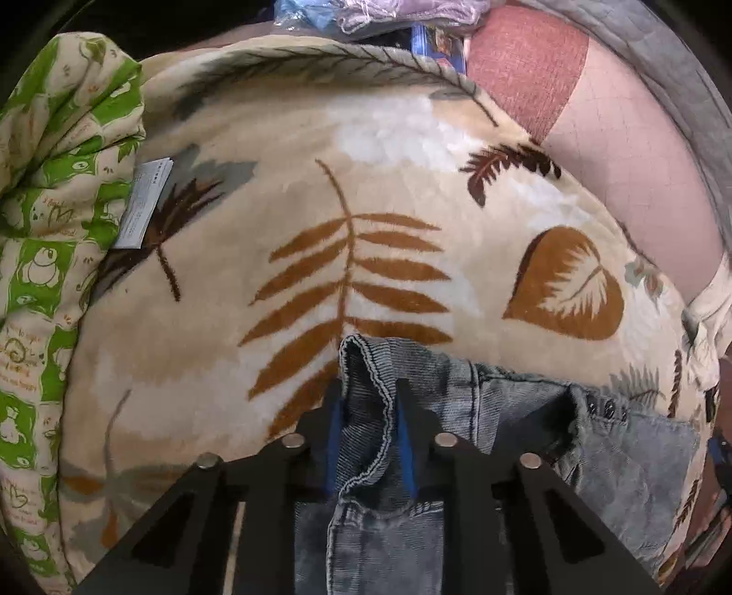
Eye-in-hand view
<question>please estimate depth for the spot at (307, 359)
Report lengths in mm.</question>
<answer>Around 122 mm</answer>
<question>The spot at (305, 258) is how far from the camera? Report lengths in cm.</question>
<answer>Around 13.3 cm</answer>
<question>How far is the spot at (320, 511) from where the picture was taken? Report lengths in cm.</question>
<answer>Around 10.4 cm</answer>
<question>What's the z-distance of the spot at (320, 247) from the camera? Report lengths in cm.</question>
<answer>Around 13.7 cm</answer>
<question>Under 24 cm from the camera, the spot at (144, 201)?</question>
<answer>Yes</answer>
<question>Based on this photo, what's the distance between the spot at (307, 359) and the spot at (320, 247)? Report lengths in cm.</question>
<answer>Around 5.6 cm</answer>
